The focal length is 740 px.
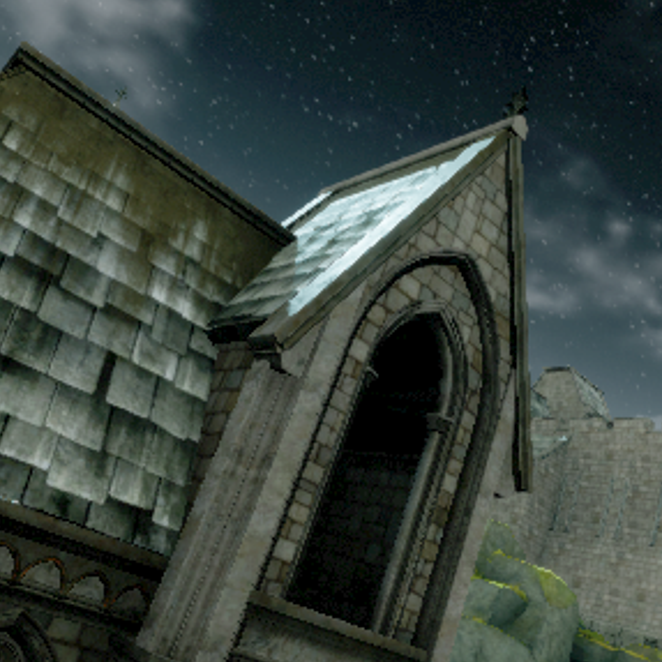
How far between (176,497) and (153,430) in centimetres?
95

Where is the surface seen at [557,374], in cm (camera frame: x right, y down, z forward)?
(1769, 343, 5628)

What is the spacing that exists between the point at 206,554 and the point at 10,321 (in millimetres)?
3727

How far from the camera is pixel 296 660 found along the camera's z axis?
941cm

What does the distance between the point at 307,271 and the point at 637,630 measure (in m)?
33.4

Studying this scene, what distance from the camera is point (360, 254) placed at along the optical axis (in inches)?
406

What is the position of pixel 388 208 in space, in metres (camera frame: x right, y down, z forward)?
(0.97, -1.99, 12.03)

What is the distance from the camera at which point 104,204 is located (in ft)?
37.2

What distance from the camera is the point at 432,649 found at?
10542 millimetres

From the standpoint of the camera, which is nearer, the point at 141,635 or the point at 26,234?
the point at 141,635

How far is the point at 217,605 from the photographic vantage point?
28.3ft

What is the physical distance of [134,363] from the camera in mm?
10387

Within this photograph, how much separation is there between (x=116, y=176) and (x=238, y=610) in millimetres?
6793

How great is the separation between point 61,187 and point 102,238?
2.96 feet

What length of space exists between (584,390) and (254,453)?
1978 inches

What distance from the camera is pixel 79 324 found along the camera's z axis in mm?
10060

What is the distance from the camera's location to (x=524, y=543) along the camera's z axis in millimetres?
42451

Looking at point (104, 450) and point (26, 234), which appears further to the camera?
point (26, 234)

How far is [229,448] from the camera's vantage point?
9353 mm

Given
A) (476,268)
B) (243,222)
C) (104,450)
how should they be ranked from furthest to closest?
1. (243,222)
2. (476,268)
3. (104,450)

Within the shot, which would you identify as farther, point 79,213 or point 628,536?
point 628,536

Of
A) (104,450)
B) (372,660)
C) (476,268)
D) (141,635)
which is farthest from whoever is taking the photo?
(476,268)

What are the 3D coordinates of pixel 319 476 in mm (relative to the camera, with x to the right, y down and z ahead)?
(-129, 1940, 9870)
